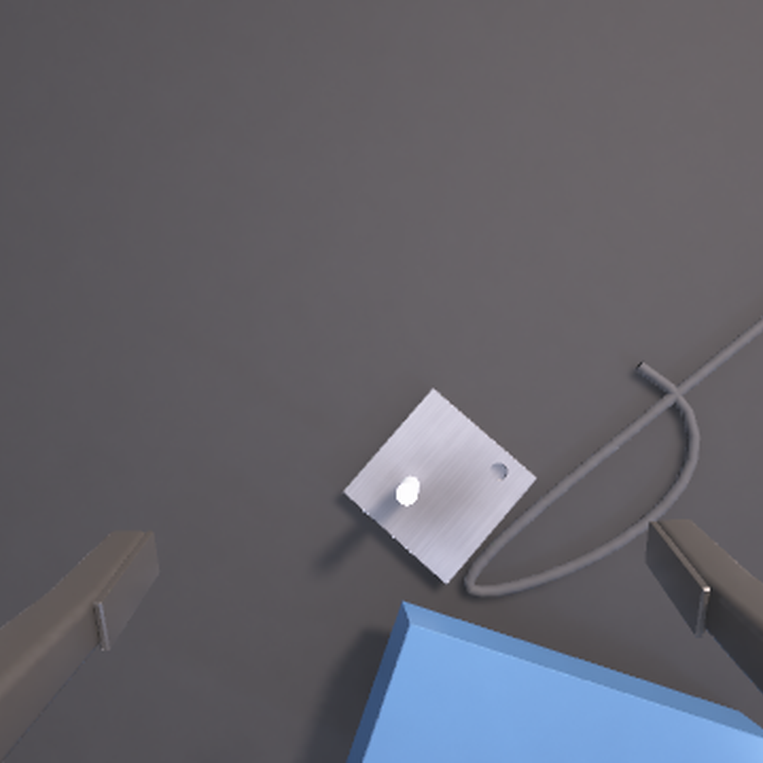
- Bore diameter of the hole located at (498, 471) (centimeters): 0.9 cm
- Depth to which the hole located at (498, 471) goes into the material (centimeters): 0.5 cm
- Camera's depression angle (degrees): 83°
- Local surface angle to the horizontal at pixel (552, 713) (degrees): 9°
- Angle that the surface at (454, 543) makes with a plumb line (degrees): 90°
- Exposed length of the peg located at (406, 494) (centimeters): 5.4 cm
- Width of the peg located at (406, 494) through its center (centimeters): 0.9 cm
